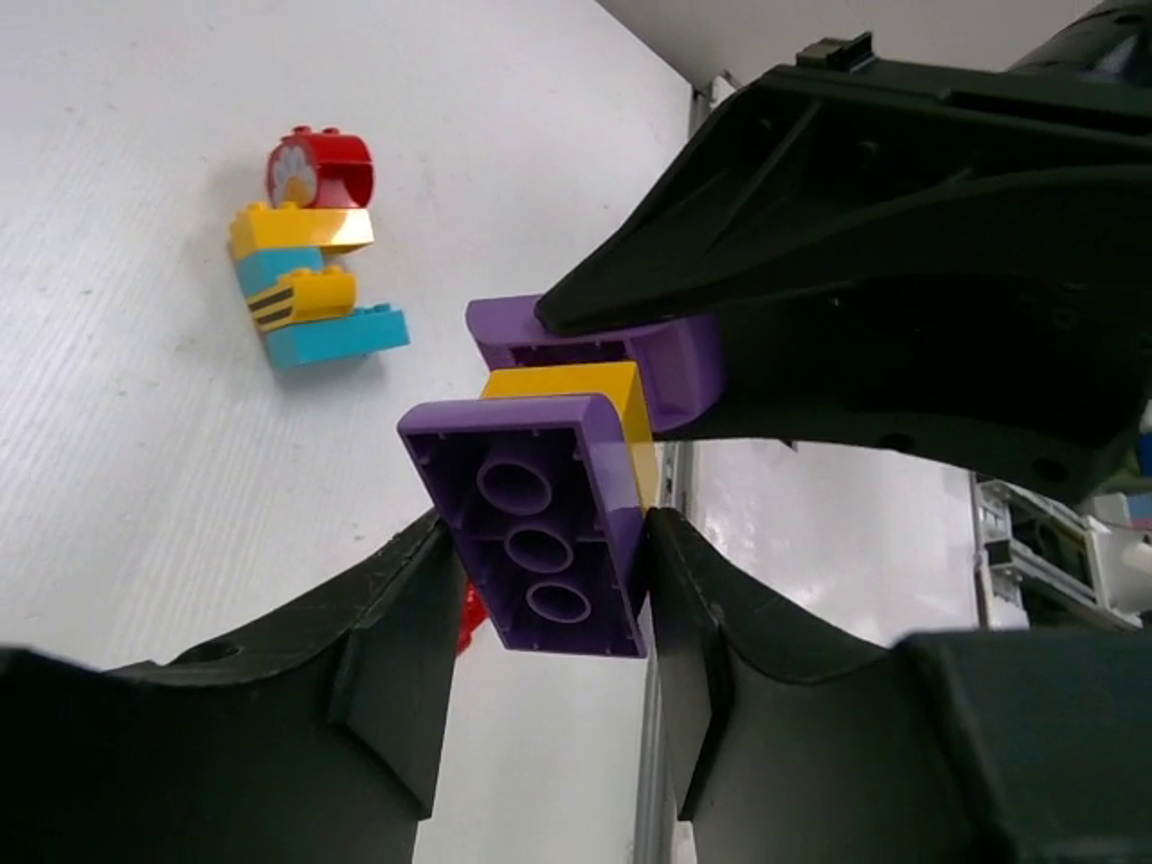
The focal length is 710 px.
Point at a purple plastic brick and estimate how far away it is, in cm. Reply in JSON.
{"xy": [530, 477], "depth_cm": 12.5}
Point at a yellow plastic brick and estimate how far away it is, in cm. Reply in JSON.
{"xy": [306, 296], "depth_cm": 33.1}
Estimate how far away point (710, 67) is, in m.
0.747
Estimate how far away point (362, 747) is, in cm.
8.1
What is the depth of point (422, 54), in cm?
49.1
